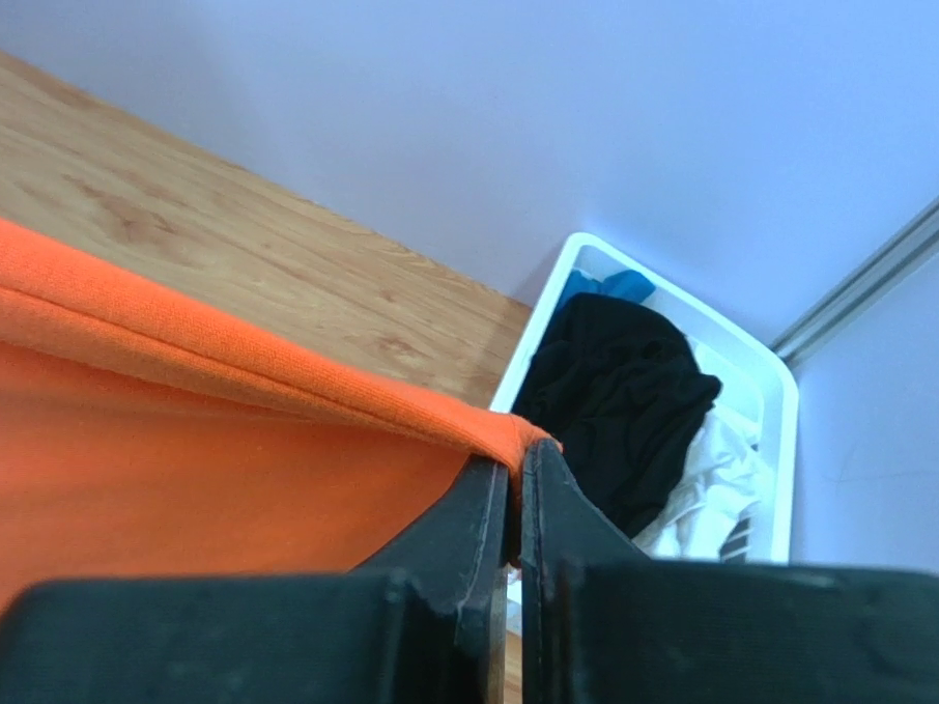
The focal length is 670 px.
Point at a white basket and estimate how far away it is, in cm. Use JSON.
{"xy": [758, 392], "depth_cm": 78.2}
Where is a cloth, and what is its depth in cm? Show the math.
Position in the image: (616, 392)
Edge pixels: (548, 328), (682, 463)
Apparent size = sqrt((682 - 548)^2 + (463 - 328)^2) = 190 px
True size ≈ 18.2 cm
Depth = focal length * true size / apparent size = 670 * 18.2 / 190 = 64.2 cm
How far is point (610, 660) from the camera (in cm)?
3.2
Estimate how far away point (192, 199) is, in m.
0.764
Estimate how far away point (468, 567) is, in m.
0.077
